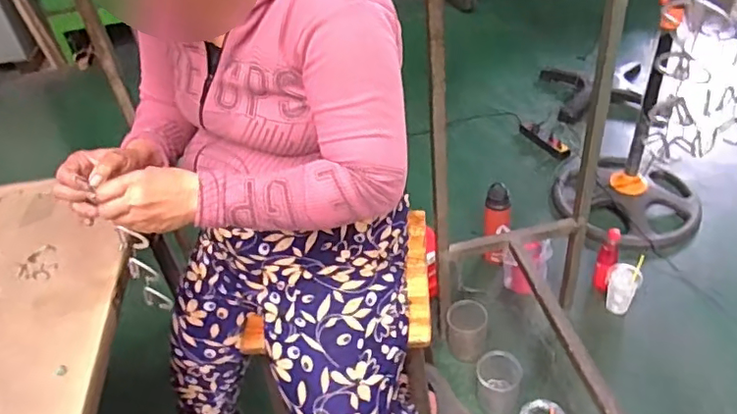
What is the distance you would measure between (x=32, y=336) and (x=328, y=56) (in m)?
0.51

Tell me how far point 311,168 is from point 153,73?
14.09 inches

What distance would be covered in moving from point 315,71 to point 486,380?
1.05 m

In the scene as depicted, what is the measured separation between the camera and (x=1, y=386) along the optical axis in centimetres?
67.3

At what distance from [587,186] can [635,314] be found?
53.0 cm

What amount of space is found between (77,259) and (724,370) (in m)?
1.55

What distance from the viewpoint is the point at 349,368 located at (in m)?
0.75

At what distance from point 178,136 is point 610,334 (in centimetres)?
135.9

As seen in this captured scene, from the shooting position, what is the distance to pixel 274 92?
69.8cm

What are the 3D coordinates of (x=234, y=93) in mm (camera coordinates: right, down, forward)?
(-179, -152, 741)

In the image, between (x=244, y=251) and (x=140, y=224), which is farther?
(x=244, y=251)

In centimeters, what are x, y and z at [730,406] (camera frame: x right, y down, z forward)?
(92.2, 50.6, 139.8)

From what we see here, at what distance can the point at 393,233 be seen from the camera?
864 millimetres

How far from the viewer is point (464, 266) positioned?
185.7 cm

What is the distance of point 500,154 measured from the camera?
2.42m

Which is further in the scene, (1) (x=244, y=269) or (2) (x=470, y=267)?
(2) (x=470, y=267)

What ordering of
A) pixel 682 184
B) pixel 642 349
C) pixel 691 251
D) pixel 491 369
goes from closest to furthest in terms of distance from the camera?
pixel 491 369
pixel 642 349
pixel 691 251
pixel 682 184

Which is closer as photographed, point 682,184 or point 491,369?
point 491,369

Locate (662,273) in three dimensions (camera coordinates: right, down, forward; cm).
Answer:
(93.2, 20.8, 172.3)

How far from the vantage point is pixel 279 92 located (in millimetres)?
696

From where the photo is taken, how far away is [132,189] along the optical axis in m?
0.62

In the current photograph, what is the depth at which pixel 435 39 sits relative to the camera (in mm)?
1034

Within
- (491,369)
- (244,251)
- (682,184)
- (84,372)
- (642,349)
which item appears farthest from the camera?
(682,184)
